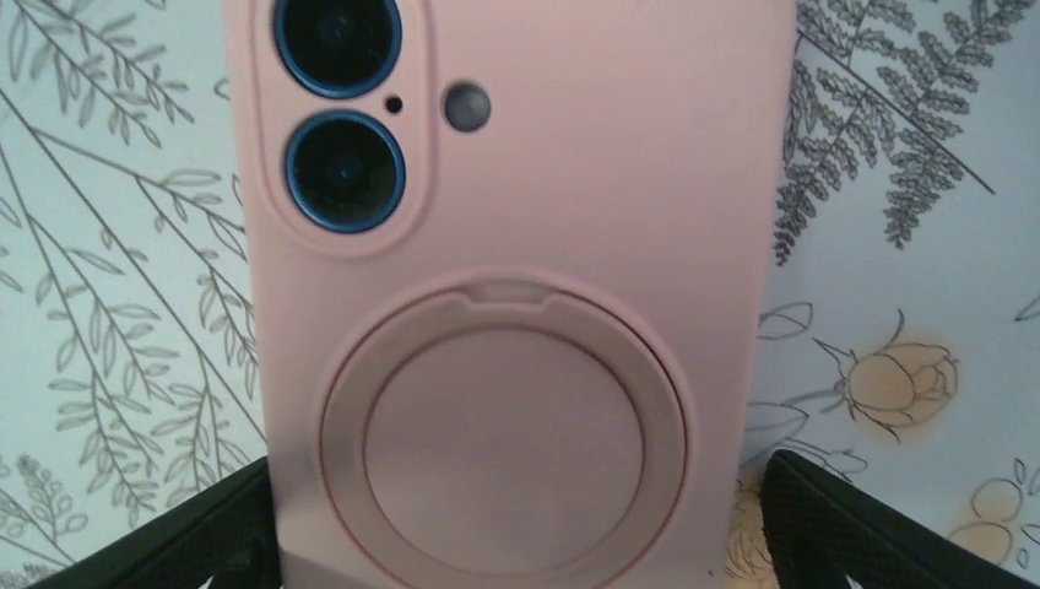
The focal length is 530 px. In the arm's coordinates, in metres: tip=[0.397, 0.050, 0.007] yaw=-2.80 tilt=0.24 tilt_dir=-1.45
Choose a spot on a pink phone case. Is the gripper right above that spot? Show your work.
Pink phone case: pixel (507, 338)
Going straight down, the gripper lands at: (532, 486)
Error right in the picture ≈ -0.004 m
Error up in the picture ≈ 0.031 m
Picture right, in the arm's axes = (cos(yaw), sin(yaw)) = (cos(-2.80), sin(-2.80)) = (-0.942, -0.335)
Picture up, in the arm's axes = (-sin(yaw), cos(yaw)) = (0.335, -0.942)
Move = error right × picture right + error up × picture up = -0.004 × (-0.942, -0.335) + 0.031 × (0.335, -0.942) = (0.014, -0.028) m
Goal = tip + move = (0.397, 0.050) + (0.014, -0.028) = (0.411, 0.022) m
Length of the move = √(0.014² + (-0.028)²) = 0.031 m
Lined up (within 0.02 m)? 0.031 ≥ 0.02, so no
